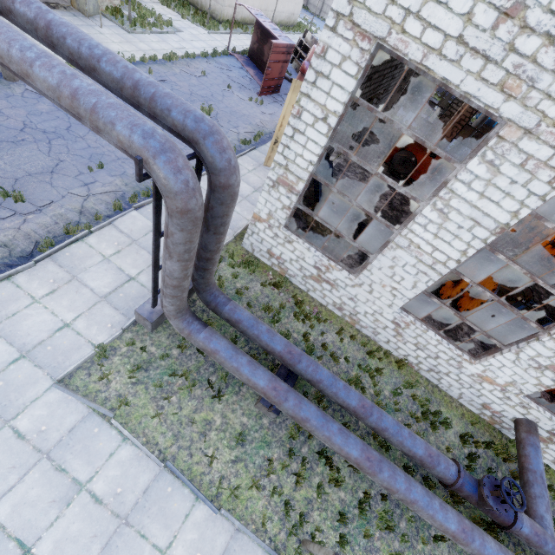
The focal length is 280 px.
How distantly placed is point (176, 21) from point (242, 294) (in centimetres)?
2575

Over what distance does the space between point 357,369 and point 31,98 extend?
16.3 metres

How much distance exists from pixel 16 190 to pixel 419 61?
11321mm

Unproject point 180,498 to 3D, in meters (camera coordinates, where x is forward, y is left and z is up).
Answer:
(5.79, 2.02, -4.60)

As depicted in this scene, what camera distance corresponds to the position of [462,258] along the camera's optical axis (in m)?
6.92

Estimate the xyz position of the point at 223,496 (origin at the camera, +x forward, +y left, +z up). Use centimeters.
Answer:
(605, 118, -477)

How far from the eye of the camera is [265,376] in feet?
21.6

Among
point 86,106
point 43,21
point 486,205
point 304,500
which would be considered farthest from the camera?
point 304,500

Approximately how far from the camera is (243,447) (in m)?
6.71

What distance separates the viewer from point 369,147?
65.3 ft

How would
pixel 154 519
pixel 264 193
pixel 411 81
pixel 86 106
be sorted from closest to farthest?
pixel 86 106 < pixel 154 519 < pixel 264 193 < pixel 411 81

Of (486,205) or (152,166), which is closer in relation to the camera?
(152,166)

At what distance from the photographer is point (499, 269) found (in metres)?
15.9

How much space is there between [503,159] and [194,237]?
6.09 metres

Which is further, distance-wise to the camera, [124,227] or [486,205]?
[124,227]

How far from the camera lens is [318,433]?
21.0 ft

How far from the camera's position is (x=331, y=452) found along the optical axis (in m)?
7.37

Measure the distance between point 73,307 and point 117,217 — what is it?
11.1 ft

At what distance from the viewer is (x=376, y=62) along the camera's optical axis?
9.85 metres

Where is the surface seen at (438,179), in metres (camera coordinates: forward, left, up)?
(18.28, -10.60, 6.48)

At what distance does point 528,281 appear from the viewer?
53.7 ft

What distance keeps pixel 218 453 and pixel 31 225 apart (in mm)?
8219
